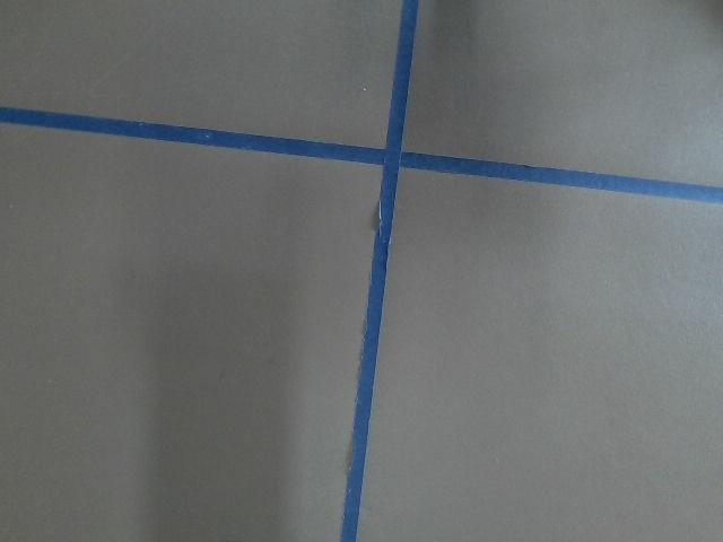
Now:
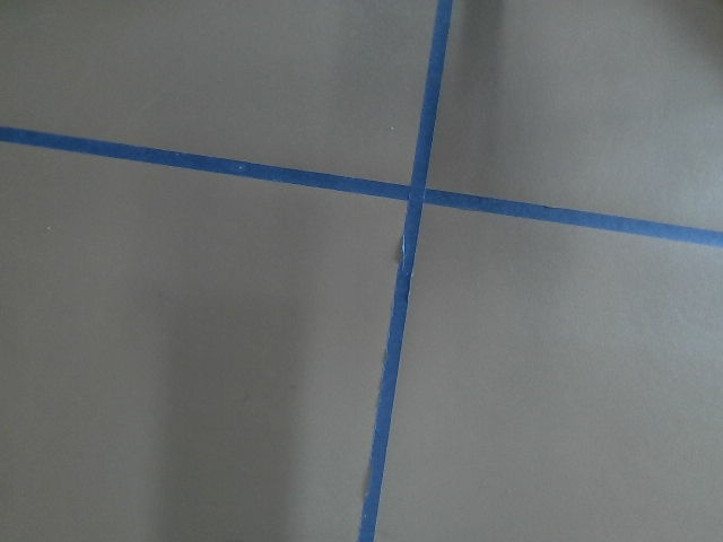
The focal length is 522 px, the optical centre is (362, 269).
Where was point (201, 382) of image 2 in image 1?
[176, 360]
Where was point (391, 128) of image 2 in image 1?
[363, 89]
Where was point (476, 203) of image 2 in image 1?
[454, 165]
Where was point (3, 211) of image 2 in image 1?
out of view
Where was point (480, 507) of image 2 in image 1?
[468, 478]
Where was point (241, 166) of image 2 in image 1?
[208, 134]
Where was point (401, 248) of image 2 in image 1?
[378, 215]
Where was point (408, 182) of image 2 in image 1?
[383, 145]
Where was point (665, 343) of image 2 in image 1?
[655, 304]
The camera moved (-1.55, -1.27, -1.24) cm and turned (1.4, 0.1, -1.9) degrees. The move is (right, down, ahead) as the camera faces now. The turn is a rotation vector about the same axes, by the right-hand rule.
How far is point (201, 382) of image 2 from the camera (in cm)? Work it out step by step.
In image 1: (176, 360)
Lens distortion: small
With the camera's turn undone = (176, 360) rotated by (-1.4, -0.1, 1.9) degrees = (171, 367)
Disparity in x = 171 − 201 = -30 px
Pixels from centre = 171 − 362 = -191 px
Depth = (focal length × move right − pixels from centre × move ahead) / disparity = (522 × (-1.55) − (-191) × (-1.24)) / (-30) = (-809.1 − 236.84) / (-30) = -1045.94 / (-30) = 34.9 cm
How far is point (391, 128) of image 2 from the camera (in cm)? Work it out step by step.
In image 1: (363, 89)
Lens distortion: small
With the camera's turn undone = (363, 89) rotated by (-1.4, -0.1, 1.9) degrees = (368, 103)
Disparity in y = 103 − 128 = -25 px
Pixels from centre = 103 − 269 = -166 px
Depth = (focal length × move down − pixels from centre × move ahead) / disparity = (522 × (-1.27) − (-166) × (-1.24)) / (-25) = (-662.94 − 205.84) / (-25) = -868.78 / (-25) = 34.8 cm
